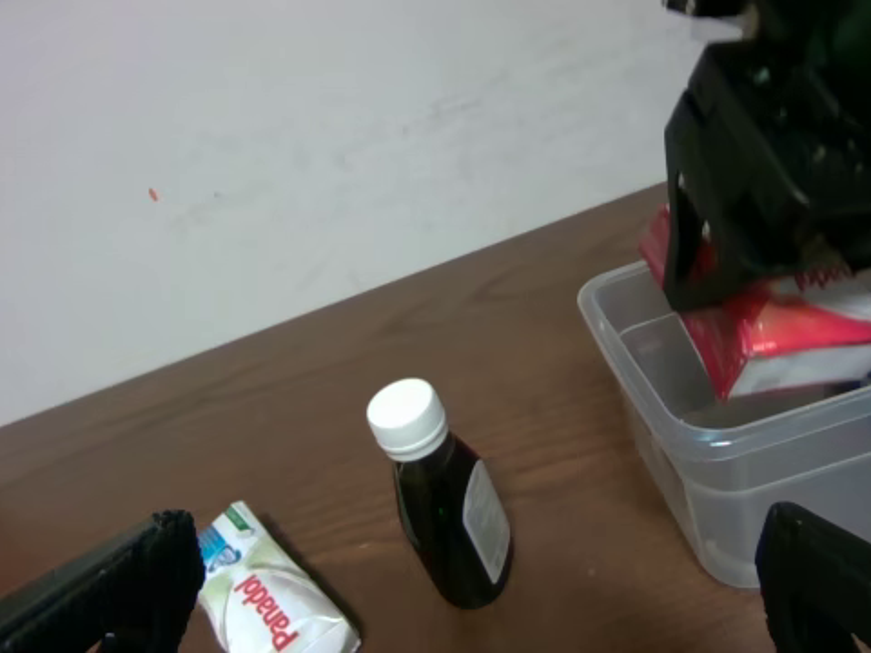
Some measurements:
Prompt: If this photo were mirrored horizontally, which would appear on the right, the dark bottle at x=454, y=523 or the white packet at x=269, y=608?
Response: the white packet

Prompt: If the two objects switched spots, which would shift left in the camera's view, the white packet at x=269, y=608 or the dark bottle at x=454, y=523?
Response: the dark bottle

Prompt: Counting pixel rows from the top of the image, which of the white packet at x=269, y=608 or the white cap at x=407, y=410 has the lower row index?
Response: the white cap

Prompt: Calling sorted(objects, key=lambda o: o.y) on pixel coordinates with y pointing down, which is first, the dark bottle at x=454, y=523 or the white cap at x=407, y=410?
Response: the white cap

